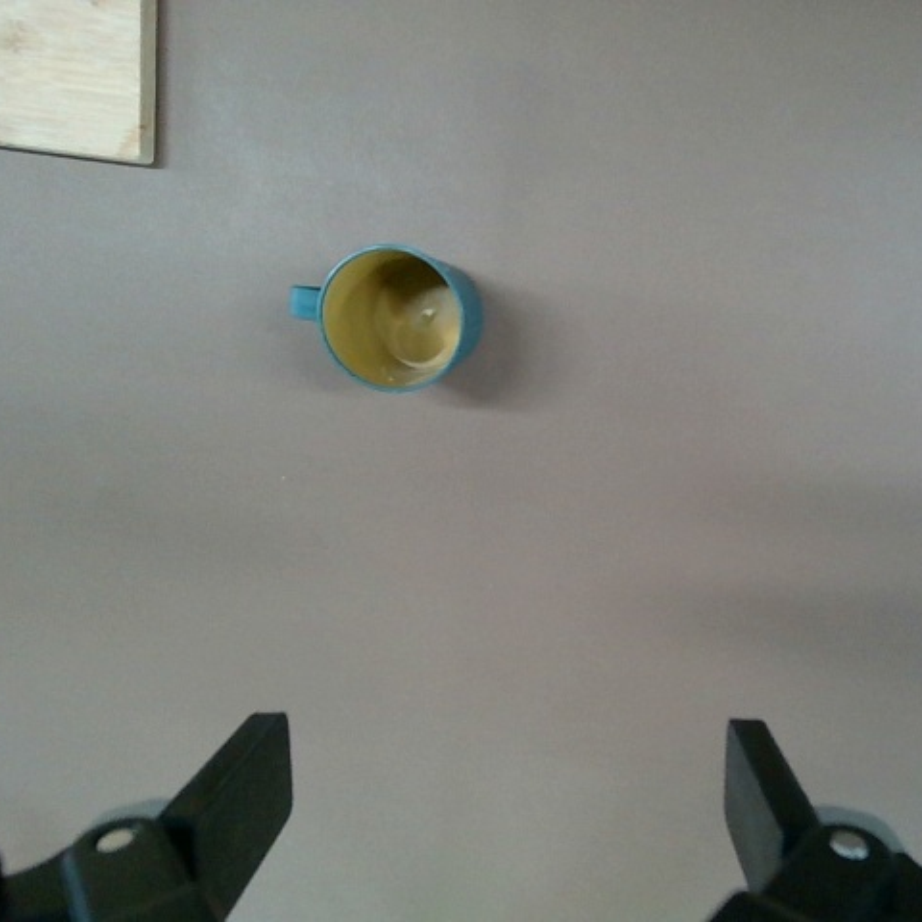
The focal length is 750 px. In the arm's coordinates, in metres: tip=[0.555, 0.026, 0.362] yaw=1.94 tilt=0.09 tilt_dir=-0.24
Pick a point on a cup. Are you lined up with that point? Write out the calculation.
Cup: at (394, 312)
Where the gripper would land: (570, 450)
Gap right in the image ≈ -0.118 m
Gap up in the image ≈ 0.096 m
Image right, in the arm's axes = (cos(yaw), sin(yaw)) = (cos(1.94), sin(1.94)) = (-0.361, 0.933)
Image up, in the arm's axes = (-sin(yaw), cos(yaw)) = (-0.933, -0.361)
Move = gap right * image right + gap up * image up = -0.118 * (-0.361, 0.933) + 0.096 * (-0.933, -0.361) = (-0.047, -0.145) m
Target = tip + move = (0.555, 0.026) + (-0.047, -0.145) = (0.508, -0.119) m
Distance to move = sqrt((-0.047)^2 + (-0.145)^2) = 0.152 m
Lined up (within 0.02 m)? 0.152 >= 0.02, so no
